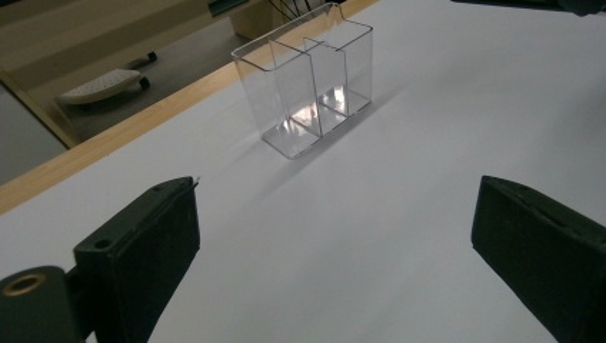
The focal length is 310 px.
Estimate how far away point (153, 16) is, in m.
1.247
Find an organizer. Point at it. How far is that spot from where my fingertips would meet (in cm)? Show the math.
Where the fingertips would meet: at (331, 188), depth ~ 11.2 cm
Organizer: at (303, 66), depth ~ 26.2 cm
Forward = object depth - fingertip depth = 26.2 - 11.2 = 15.0 cm
Right of the fingertips ~ -0.9 cm
Down from the fingertips ~ -9.5 cm
Distance = sqrt(forward**2 + right**2 + down**2) = sqrt(15.0**2 + (-0.9)**2 + (-9.5)**2) = 17.8 cm
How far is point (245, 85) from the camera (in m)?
0.291
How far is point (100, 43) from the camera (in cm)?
117.7
